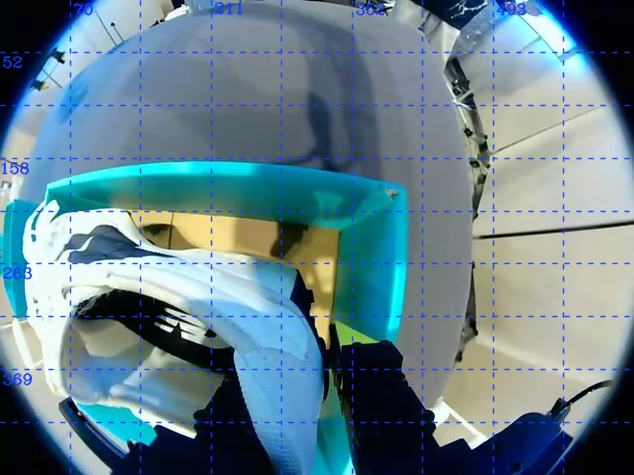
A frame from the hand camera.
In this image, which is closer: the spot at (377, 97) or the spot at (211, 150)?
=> The spot at (211, 150) is in front.
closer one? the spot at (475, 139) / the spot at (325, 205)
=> The spot at (325, 205).
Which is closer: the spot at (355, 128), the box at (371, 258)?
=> Pretty sure it's the box at (371, 258).
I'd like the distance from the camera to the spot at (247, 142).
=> Roughly 9.5 inches.
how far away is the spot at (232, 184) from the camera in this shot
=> The depth is 4.7 inches.
